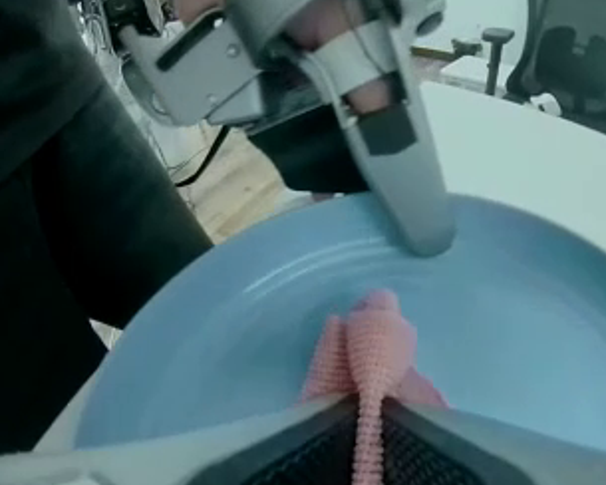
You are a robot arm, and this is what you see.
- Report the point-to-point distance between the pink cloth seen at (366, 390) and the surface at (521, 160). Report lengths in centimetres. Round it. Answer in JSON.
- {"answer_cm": 22}
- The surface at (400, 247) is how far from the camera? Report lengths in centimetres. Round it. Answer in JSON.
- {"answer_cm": 15}
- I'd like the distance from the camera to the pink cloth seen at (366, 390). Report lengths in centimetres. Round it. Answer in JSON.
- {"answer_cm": 10}
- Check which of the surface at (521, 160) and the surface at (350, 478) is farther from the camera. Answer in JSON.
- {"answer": "surface at (521, 160)"}
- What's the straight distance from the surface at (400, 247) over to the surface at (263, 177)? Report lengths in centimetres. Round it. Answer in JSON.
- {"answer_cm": 146}
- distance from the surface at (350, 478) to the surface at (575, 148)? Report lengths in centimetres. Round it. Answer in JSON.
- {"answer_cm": 31}
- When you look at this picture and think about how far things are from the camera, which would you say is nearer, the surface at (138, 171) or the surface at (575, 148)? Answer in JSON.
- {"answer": "surface at (575, 148)"}
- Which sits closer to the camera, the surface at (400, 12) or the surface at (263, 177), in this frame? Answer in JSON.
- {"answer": "surface at (400, 12)"}
